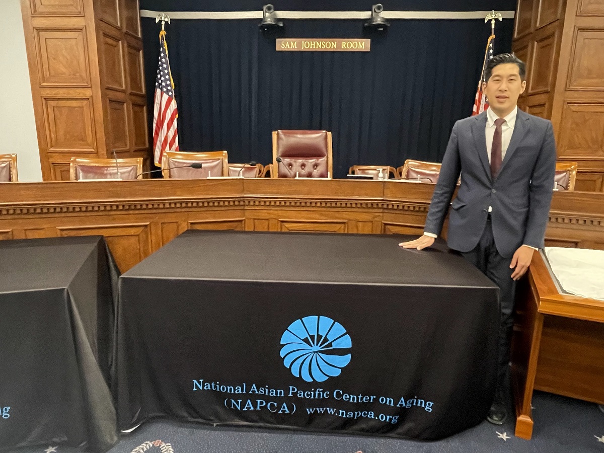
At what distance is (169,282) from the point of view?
47.0 inches

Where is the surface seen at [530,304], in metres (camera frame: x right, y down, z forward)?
(0.87, 0.30, 1.40)

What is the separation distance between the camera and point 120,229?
2.02 meters

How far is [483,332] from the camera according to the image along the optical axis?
3.94 feet

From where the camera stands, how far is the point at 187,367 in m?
1.29

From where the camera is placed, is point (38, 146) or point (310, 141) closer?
point (310, 141)

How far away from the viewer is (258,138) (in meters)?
5.48

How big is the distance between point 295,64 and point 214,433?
4.85m

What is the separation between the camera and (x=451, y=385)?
1251mm

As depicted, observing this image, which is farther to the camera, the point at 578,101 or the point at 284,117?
the point at 284,117

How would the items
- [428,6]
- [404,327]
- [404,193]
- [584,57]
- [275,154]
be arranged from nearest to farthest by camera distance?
1. [404,327]
2. [404,193]
3. [275,154]
4. [584,57]
5. [428,6]

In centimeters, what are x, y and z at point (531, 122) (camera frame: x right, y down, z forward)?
(86, -39, 139)

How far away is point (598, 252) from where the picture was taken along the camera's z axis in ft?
4.91

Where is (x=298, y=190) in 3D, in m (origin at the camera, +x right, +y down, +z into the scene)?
(-0.02, -0.21, 2.16)

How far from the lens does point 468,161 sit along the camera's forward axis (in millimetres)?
1478

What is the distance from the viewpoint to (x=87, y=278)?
4.82 feet

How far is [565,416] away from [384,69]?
461 cm

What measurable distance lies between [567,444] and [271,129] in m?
4.87

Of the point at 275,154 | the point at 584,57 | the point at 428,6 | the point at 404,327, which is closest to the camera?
the point at 404,327

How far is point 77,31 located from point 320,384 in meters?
4.49

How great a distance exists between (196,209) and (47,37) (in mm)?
3426

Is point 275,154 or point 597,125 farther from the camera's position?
point 597,125

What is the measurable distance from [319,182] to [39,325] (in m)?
1.46
